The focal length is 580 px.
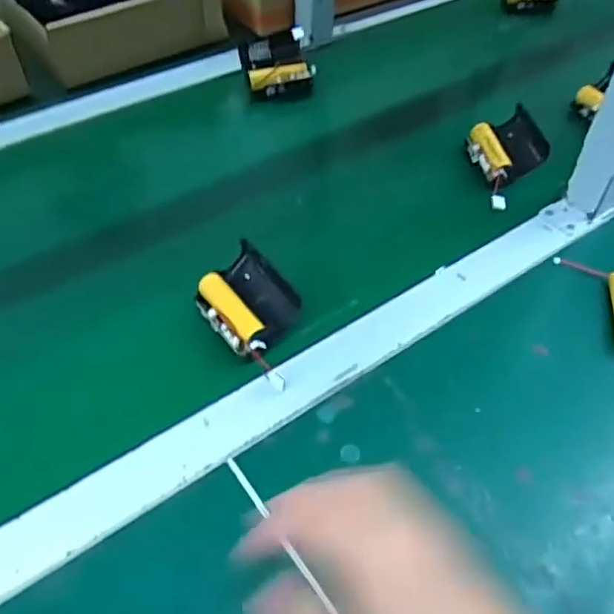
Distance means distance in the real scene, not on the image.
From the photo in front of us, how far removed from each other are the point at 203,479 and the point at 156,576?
0.207 ft

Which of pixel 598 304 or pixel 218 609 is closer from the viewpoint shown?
pixel 218 609

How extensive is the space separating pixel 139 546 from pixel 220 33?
661 millimetres

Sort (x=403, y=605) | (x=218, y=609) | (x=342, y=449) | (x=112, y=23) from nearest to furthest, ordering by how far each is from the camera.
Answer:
(x=403, y=605) → (x=218, y=609) → (x=342, y=449) → (x=112, y=23)

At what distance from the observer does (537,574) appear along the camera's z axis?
35.0 centimetres

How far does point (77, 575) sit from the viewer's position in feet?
1.15

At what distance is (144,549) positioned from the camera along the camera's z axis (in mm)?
362

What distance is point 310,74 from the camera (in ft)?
2.29

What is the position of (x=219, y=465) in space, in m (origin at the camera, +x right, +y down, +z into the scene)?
(-0.058, 0.106, 0.390)

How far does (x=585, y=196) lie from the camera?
0.54 meters

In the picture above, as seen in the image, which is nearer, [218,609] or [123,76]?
[218,609]

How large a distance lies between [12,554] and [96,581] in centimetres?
5.3

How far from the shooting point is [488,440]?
0.41m

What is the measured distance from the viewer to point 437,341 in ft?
1.51

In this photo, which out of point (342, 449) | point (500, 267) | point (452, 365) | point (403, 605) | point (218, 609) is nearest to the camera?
point (403, 605)

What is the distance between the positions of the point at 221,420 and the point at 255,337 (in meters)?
0.07

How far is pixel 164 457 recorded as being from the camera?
393 mm

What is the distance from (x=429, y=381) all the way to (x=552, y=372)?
94 millimetres

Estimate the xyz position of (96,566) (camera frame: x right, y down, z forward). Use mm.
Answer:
(-127, 157, 353)

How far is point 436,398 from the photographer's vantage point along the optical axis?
42.8cm

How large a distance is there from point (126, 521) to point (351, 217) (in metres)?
0.51

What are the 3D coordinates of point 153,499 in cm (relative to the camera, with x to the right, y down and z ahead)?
(-9.8, 12.4, 37.5)

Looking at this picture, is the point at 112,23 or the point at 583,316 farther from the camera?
the point at 112,23
